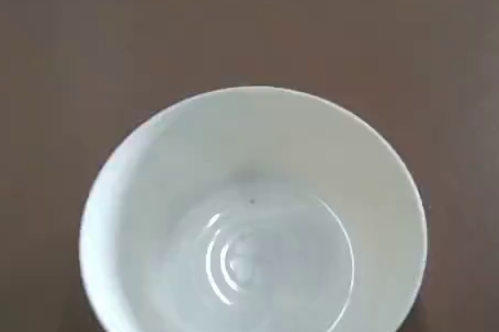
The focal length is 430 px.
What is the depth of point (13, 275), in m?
0.18
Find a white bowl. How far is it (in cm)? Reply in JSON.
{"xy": [254, 227], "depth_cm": 19.0}
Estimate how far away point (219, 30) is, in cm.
25.8
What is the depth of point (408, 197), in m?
0.15
